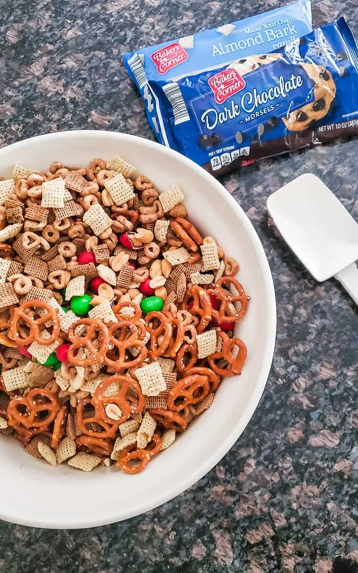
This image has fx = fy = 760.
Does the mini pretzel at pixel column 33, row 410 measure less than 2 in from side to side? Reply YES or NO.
YES.
